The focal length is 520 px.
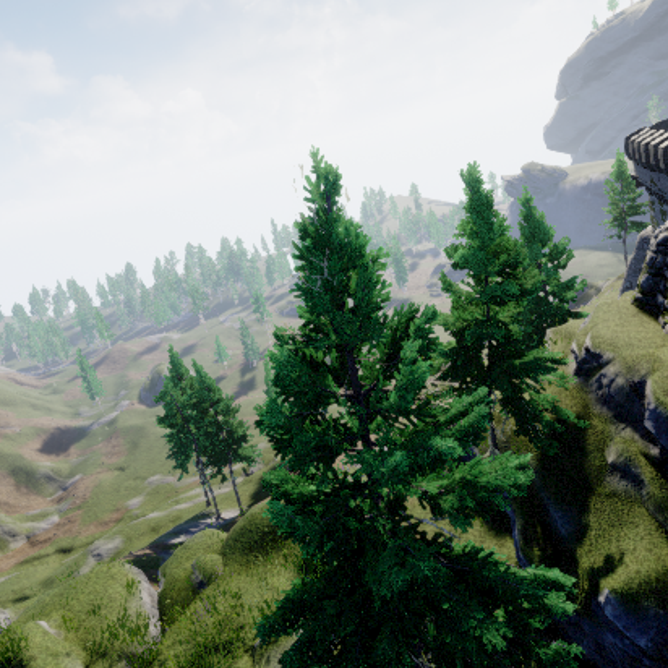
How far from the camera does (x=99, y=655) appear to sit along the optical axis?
51.3 ft

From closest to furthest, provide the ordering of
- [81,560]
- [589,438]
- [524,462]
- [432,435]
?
1. [432,435]
2. [524,462]
3. [589,438]
4. [81,560]

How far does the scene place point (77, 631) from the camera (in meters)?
16.5

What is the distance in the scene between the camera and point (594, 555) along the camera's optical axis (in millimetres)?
14161

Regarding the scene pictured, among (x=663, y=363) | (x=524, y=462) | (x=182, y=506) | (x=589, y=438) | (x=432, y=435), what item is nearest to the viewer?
(x=432, y=435)

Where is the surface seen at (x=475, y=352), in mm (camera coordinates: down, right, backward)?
(470, 4290, -16437)

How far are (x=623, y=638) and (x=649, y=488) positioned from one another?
3.63m

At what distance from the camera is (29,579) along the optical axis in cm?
4795

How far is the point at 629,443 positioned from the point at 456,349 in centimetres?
523

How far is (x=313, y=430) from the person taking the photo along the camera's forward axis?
8.37 m

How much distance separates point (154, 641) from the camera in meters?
16.5

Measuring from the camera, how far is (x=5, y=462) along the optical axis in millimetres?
73989

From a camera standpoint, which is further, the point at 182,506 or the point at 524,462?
the point at 182,506

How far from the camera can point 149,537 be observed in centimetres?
4866

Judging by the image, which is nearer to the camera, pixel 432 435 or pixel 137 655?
pixel 432 435

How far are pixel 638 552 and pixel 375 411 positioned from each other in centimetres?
884

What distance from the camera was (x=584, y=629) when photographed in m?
13.4

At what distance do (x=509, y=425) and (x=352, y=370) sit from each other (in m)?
10.9

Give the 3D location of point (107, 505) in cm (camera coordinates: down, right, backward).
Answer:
(2036, -2756, -6286)

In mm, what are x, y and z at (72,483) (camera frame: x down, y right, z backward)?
(20720, -36990, -72349)

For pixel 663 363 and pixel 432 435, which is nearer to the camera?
pixel 432 435

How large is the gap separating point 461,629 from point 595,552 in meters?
8.05

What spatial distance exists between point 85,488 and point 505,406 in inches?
2620
